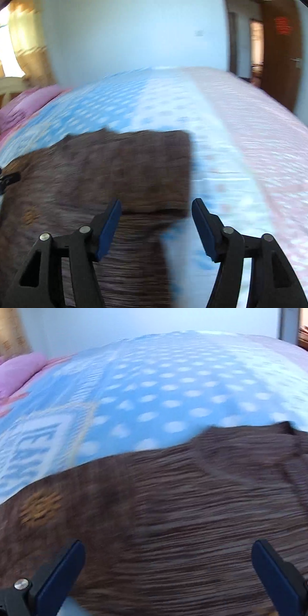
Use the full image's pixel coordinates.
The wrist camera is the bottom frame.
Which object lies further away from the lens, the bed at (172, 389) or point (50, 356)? Point (50, 356) sits farther back.
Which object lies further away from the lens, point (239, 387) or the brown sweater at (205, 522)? Point (239, 387) sits farther back.
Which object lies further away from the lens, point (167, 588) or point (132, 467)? Point (132, 467) sits farther back.
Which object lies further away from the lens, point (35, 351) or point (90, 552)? Point (35, 351) sits farther back.
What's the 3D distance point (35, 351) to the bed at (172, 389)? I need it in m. Roughly 1.804 m.
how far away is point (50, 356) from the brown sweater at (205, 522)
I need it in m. Just about 2.390 m.
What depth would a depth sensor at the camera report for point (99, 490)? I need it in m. 0.224 m from the camera.
